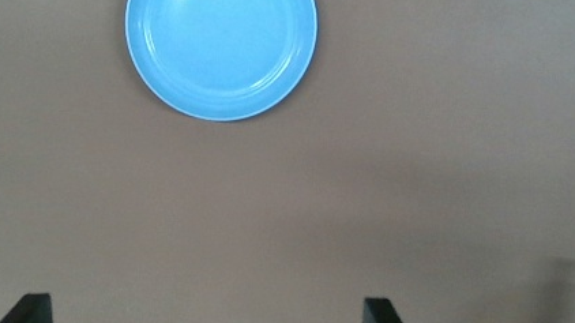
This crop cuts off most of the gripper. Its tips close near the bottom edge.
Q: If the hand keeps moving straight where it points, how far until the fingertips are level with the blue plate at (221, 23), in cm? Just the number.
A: 41.6
